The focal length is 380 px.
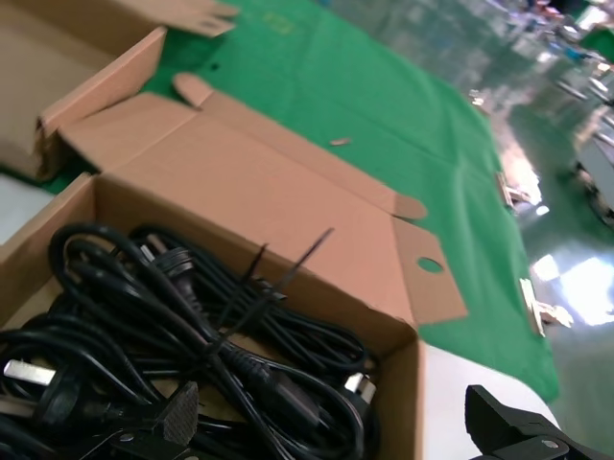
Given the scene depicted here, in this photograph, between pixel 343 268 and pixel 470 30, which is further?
pixel 470 30

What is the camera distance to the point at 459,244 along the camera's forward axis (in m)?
0.457

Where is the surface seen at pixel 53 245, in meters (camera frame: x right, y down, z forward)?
(-0.136, 0.007, 0.198)

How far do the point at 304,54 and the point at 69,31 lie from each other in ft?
1.001

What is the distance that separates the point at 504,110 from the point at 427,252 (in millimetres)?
3680

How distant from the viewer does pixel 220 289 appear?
0.822ft

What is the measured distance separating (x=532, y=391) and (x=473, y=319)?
3.42 inches

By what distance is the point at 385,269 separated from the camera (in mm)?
310

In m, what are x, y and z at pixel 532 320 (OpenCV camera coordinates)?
(0.264, 0.104, 0.439)

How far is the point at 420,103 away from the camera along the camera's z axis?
0.638 m

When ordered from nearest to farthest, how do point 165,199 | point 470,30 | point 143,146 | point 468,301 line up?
point 165,199
point 143,146
point 468,301
point 470,30

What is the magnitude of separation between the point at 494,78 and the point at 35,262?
4427mm

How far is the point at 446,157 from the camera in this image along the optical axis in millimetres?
571

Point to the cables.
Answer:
[222,354]

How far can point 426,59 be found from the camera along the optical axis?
3.184m

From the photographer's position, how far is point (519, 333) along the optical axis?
41.5 cm

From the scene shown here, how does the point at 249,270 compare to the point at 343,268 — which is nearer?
the point at 249,270

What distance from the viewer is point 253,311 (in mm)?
251
